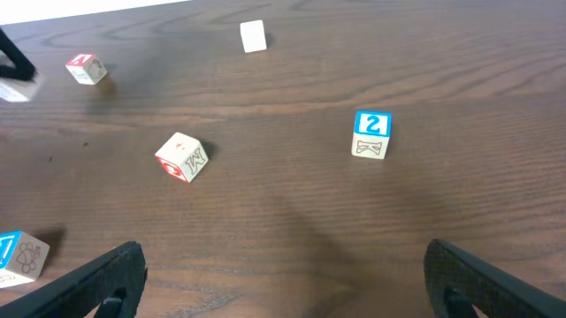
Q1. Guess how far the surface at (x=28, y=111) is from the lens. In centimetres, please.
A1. That's 37.5 centimetres.

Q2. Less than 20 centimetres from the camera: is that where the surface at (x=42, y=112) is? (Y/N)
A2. N

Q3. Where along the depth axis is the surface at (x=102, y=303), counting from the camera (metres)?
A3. I'd estimate 0.083 metres.

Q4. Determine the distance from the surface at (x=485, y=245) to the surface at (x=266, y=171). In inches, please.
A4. It comes to 7.0 inches.

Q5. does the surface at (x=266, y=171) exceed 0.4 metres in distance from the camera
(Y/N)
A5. N

